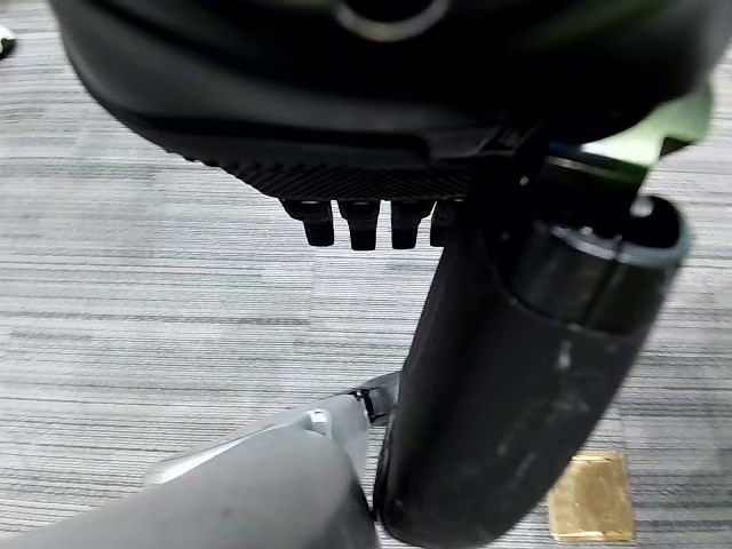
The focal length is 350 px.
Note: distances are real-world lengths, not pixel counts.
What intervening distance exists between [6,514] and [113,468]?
0.176m

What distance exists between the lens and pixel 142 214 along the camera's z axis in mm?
643

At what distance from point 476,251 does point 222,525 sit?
0.226 feet

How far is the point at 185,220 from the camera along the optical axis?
0.639m

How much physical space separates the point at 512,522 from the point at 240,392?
1.821 ft

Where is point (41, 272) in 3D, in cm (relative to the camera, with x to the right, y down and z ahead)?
(-59.5, -2.6, 60.9)

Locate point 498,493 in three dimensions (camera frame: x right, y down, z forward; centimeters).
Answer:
(2.0, 3.6, 6.2)

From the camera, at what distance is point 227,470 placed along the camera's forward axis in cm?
9.4

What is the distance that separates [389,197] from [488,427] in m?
0.056

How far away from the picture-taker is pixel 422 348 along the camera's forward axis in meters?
0.062

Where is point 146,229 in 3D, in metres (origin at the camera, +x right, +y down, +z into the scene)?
(-0.425, -0.106, 0.634)

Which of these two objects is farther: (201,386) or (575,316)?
(201,386)

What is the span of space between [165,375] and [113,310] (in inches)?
5.91

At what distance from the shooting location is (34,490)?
1.686 ft

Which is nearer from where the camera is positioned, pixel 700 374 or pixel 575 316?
pixel 575 316

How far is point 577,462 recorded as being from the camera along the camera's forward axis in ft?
1.664

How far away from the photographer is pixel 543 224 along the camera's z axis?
4.2 cm

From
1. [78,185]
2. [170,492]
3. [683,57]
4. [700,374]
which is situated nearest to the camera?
[683,57]

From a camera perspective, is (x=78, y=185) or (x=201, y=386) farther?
(x=78, y=185)

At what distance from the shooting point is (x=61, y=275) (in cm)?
60.8

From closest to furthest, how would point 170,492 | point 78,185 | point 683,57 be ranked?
point 683,57, point 170,492, point 78,185

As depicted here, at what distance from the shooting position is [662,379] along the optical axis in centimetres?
54.2

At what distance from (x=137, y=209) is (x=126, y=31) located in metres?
0.744
